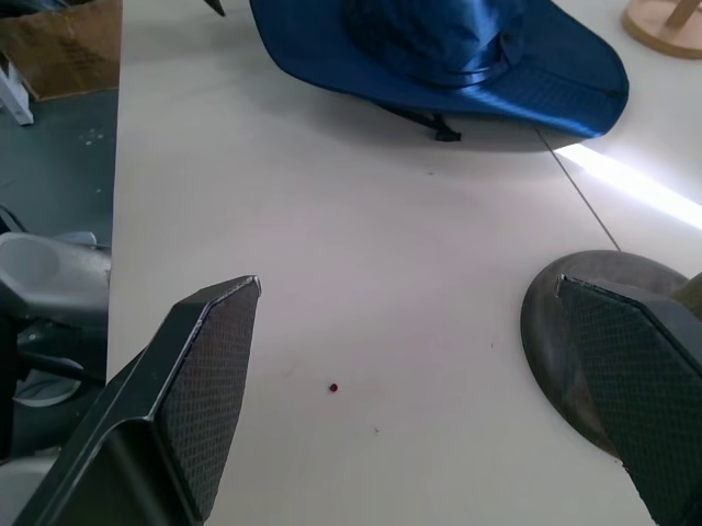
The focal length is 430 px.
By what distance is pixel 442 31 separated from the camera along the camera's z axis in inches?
14.74

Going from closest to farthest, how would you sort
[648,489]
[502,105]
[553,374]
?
[648,489]
[553,374]
[502,105]

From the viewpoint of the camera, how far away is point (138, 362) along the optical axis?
6.5 cm

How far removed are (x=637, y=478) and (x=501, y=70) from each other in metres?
0.408

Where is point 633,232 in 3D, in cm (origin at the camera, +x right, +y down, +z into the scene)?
(24.2, -2.5, 36.1)

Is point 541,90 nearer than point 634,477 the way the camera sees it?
No

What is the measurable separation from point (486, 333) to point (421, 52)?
25.5 centimetres

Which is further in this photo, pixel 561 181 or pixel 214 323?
pixel 561 181

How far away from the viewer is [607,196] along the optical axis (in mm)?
383

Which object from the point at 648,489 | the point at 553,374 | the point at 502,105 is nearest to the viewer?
the point at 648,489

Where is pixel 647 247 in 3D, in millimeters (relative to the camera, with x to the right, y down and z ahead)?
(249, -12, 353)

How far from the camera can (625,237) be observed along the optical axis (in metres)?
0.358

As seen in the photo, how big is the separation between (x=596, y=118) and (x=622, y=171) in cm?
5.8

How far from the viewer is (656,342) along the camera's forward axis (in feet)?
0.226

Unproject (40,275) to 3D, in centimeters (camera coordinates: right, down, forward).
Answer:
(-33.8, 1.5, 47.3)

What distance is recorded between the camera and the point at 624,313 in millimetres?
77

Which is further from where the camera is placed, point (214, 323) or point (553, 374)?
point (553, 374)

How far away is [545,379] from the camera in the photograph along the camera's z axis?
273 millimetres

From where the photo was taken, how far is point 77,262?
51.6 cm

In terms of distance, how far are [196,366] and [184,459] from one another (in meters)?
0.013

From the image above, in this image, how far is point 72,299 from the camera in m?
0.492

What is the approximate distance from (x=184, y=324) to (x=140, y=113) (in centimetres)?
41.0

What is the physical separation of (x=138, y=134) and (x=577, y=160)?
0.411 metres
